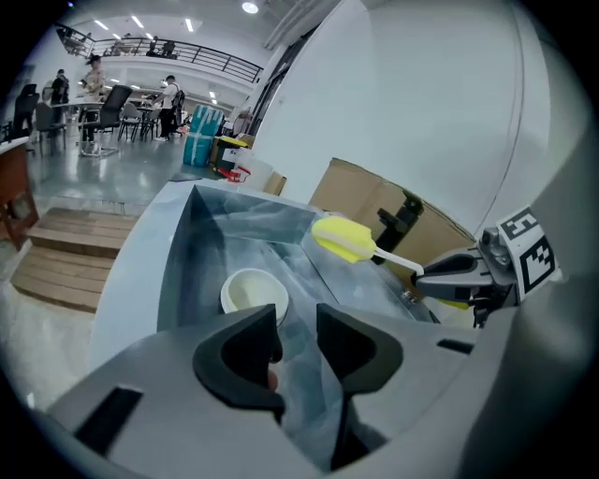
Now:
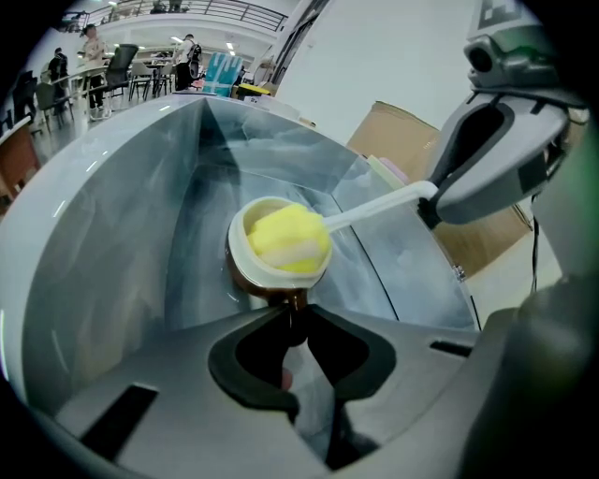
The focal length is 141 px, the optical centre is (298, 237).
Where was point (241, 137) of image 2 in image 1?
[223, 212]
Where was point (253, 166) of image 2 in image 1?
[233, 231]
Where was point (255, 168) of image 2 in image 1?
[235, 232]
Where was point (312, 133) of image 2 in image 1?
[277, 204]
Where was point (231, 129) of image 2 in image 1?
[215, 207]
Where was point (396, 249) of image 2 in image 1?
[351, 285]
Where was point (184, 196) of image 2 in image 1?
[183, 262]
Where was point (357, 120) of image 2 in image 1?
[320, 174]
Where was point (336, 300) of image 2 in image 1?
[303, 332]
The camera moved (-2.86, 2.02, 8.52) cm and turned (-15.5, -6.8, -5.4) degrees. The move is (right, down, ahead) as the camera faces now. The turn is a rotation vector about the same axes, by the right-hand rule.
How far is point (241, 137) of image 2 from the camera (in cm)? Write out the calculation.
Same point in image 1: (223, 212)
Lens distortion: too large to triangulate
Depth ~ 20.6 cm
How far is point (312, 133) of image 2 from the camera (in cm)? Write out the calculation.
Same point in image 1: (277, 204)
Lens distortion: too large to triangulate
Depth ~ 23.5 cm
